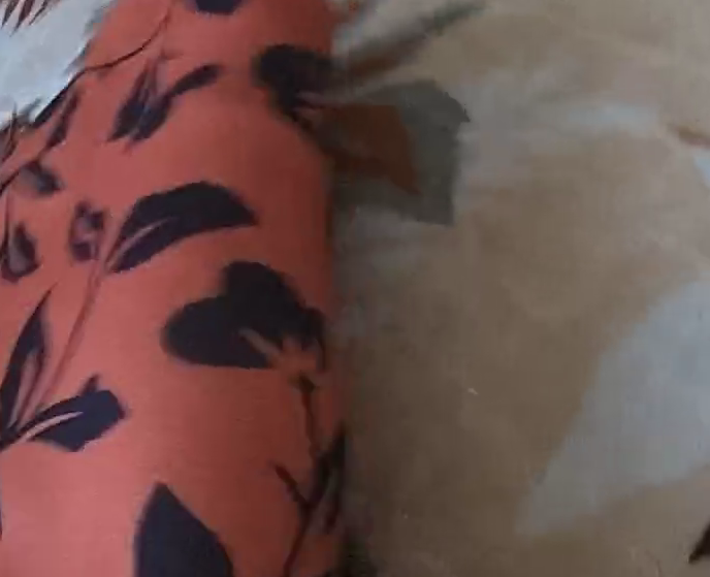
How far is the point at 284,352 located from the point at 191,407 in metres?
0.017

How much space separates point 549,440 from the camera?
110 millimetres

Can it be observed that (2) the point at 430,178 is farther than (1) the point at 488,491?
Yes

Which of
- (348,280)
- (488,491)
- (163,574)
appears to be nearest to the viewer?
(163,574)

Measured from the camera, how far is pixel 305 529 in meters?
0.090

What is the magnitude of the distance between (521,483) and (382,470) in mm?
28

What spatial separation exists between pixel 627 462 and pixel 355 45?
14.8 cm

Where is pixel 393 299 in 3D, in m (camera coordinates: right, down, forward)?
(0.008, 0.002, 0.139)

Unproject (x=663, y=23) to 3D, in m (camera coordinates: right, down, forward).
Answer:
(0.086, -0.078, 0.151)

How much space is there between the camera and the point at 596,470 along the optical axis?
10.4 cm

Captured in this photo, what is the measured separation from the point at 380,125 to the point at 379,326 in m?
0.062

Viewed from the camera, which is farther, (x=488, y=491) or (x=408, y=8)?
(x=408, y=8)

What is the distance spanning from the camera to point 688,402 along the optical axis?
0.103 metres

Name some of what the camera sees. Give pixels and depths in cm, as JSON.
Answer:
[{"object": "orange garment", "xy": [131, 381], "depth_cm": 9.6}]

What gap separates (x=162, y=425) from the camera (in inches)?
3.57

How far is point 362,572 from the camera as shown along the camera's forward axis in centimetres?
11.1

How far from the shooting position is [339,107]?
181 mm

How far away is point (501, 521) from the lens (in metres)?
0.106
